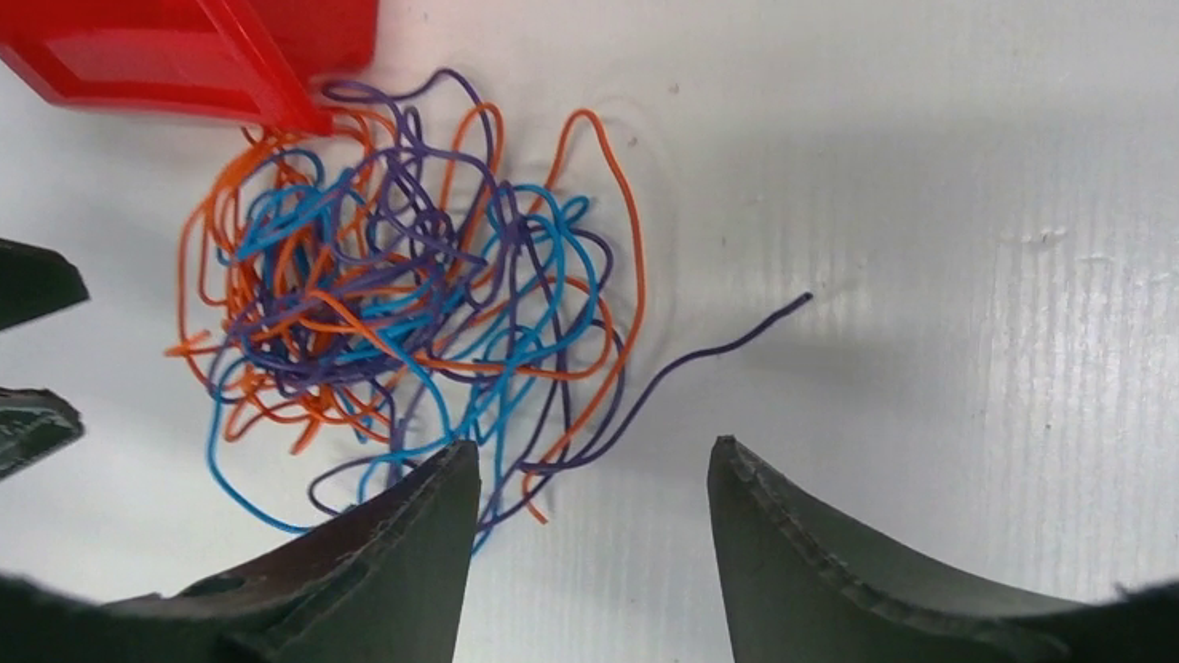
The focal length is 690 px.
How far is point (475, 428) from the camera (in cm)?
21.0
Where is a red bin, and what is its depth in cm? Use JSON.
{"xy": [206, 48], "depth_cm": 18.5}
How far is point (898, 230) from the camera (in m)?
0.157
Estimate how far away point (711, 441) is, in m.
0.181
